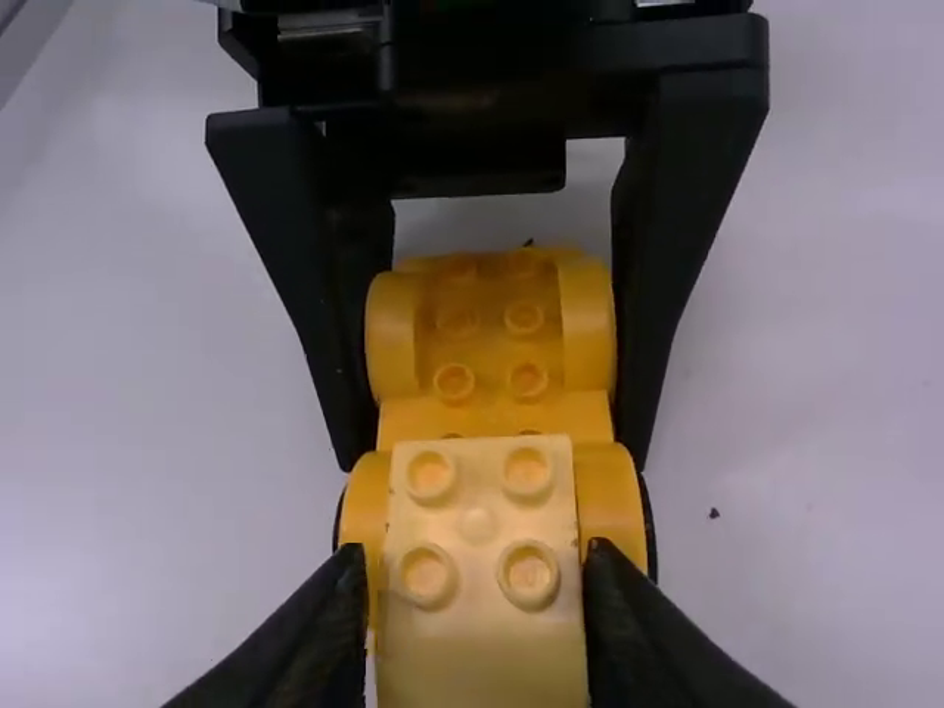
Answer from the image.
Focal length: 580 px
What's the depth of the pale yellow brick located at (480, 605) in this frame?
about 90 mm
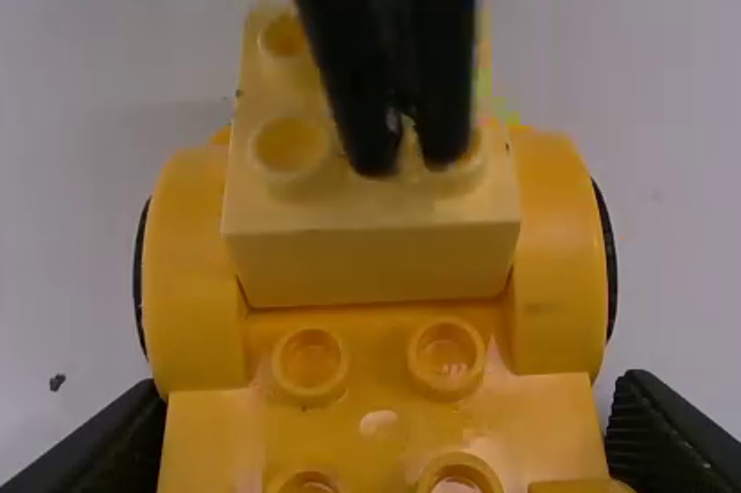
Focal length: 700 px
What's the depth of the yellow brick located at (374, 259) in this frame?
about 75 mm
